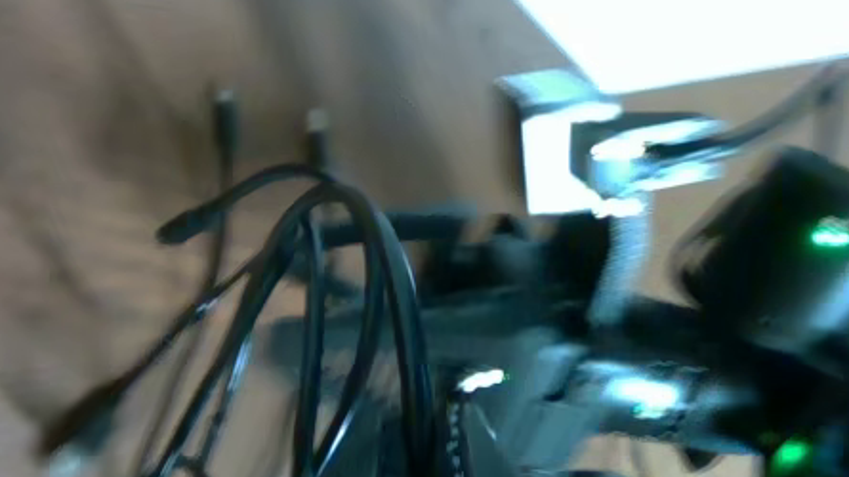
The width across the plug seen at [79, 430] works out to 22mm.
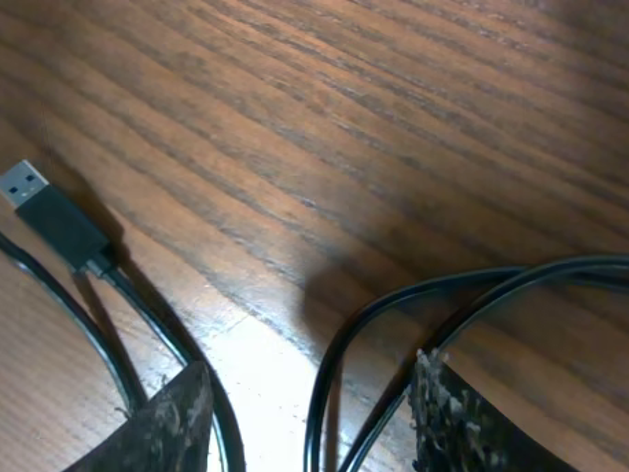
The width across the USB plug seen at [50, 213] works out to 13mm.
